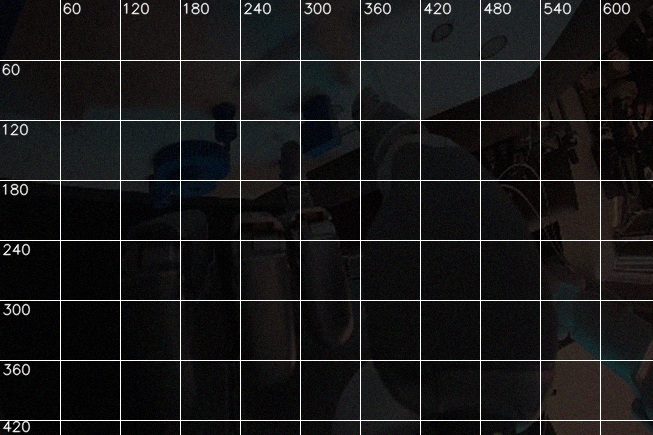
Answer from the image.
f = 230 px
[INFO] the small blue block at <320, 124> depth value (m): 0.12
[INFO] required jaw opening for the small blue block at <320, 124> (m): 0.02
